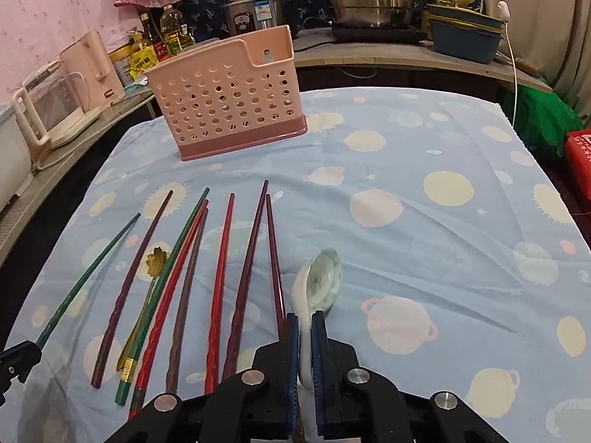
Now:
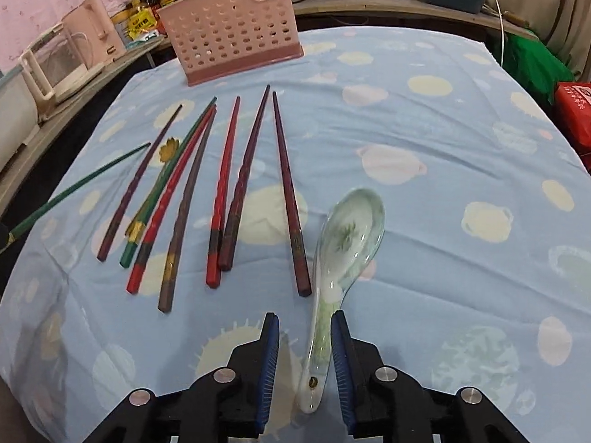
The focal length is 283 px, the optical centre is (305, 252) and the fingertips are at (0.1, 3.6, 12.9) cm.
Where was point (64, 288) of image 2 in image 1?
[61, 399]
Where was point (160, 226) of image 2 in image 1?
[151, 374]
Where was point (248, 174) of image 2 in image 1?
[241, 324]
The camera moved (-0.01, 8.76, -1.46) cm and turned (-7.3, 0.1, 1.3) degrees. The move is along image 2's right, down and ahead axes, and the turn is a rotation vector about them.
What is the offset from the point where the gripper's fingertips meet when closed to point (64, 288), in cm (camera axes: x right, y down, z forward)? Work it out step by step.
Same point in image 1: (61, 399)
Lens distortion: too large to triangulate
Depth by eye ~ 18.8 cm
Right of the camera ~ -22.3 cm
Down from the camera ~ 3.3 cm
Offset = (right, down, depth) - fingertips = (-22.3, 3.3, 18.8) - (0.1, 3.6, 12.9) = (-22.4, -0.3, 5.9) cm
Between the fingers? no
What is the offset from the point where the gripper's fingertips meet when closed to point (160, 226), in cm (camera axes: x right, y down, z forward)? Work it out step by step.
Same point in image 1: (151, 374)
Lens distortion: too large to triangulate
Depth by eye ~ 20.0 cm
Right of the camera ~ -11.4 cm
Down from the camera ~ -2.0 cm
Offset = (right, down, depth) - fingertips = (-11.4, -2.0, 20.0) - (0.1, 3.6, 12.9) = (-11.5, -5.6, 7.1) cm
Between the fingers? no
